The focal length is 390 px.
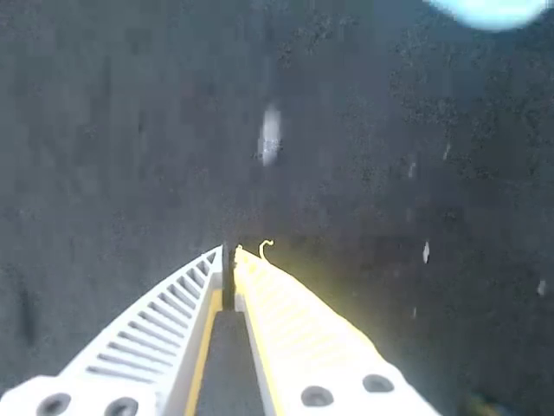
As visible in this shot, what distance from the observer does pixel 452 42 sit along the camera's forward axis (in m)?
0.153

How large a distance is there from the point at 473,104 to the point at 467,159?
2.2cm

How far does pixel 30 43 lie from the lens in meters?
0.163

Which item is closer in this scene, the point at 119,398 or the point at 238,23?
the point at 119,398

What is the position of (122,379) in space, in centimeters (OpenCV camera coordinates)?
(-2.8, 3.4, 7.7)

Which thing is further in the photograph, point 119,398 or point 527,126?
point 527,126

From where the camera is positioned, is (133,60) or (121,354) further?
(133,60)

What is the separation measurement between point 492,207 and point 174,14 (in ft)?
0.476

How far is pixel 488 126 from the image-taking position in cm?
15.1

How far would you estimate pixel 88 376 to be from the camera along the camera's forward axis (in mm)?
77

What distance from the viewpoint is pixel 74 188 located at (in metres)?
0.162

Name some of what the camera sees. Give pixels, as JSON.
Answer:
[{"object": "pouch", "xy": [493, 11]}]

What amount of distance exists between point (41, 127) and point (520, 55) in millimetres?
192

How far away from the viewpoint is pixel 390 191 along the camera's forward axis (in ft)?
0.473

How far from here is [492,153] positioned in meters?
0.150

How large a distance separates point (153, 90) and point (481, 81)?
0.423ft

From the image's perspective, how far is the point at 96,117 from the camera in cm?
16.2

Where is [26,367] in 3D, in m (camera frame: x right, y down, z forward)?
(-0.097, 0.066, 0.158)
